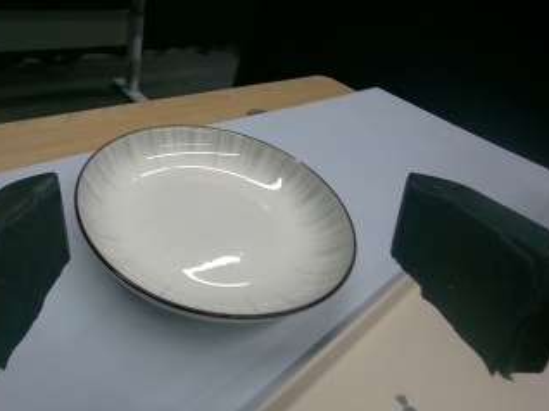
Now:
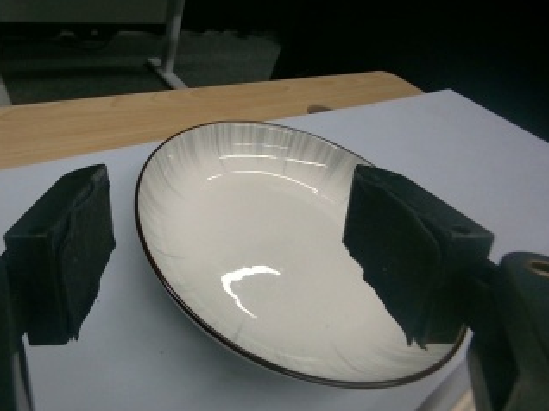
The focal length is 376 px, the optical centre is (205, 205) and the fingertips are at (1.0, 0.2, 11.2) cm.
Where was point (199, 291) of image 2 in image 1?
[132, 263]
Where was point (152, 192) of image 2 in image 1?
[92, 188]
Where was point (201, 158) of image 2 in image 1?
[137, 158]
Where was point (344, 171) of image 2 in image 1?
[265, 161]
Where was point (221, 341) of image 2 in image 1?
[150, 296]
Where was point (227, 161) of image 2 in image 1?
[162, 159]
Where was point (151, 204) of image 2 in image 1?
[91, 197]
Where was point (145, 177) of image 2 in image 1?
[85, 176]
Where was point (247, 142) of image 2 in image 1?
[180, 142]
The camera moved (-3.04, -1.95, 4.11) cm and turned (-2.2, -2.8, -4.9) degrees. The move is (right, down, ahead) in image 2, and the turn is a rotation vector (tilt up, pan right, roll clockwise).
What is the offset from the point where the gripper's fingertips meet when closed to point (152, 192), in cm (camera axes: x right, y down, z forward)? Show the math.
In image 1: (92, 188)
Lens distortion: small
Corrected for the turn = (92, 188) rotated by (2.2, 2.8, 4.9) degrees = (114, 165)
Disparity in x = 114 - 152 = -38 px
Pixels from centre = 114 - 205 = -91 px
Depth = (focal length * move right - pixels from centre * move ahead) / disparity = (376 * (-3.04) - (-91) * 4.11) / (-38) = (-1143.04 - (-374.01)) / (-38) = -769.03 / (-38) = 20.2 cm
Right of the camera = (x - centre x) * depth / focal length = (152 - 205) * 20.2 / 376 = -2.8 cm
Down from the camera = (y - centre y) * depth / focal length = (192 - 205) * 20.2 / 376 = -0.7 cm
From the fingertips = (right, down, depth) - fingertips = (-2.8, -0.7, 20.2) - (1.0, 0.2, 11.2) = (-3.8, -0.9, 9.0) cm
Between the fingers? no
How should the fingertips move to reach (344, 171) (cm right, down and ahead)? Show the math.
In image 1: (265, 161)
Lens distortion: small
Corrected for the turn = (265, 161) rotated by (2.2, 2.8, 4.9) degrees = (289, 152)
Disparity in x = 289 - 344 = -55 px
Pixels from centre = 289 - 205 = 84 px
Depth = (focal length * move right - pixels from centre * move ahead) / disparity = (376 * (-3.04) - 84 * 4.11) / (-55) = (-1143.04 - 345.24) / (-55) = -1488.28 / (-55) = 27.1 cm
Right of the camera = (x - centre x) * depth / focal length = (344 - 205) * 27.1 / 376 = 10.0 cm
Down from the camera = (y - centre y) * depth / focal length = (171 - 205) * 27.1 / 376 = -2.5 cm
From the fingertips = (right, down, depth) - fingertips = (10.0, -2.5, 27.1) - (1.0, 0.2, 11.2) = (9.0, -2.7, 15.9) cm
Between the fingers? no
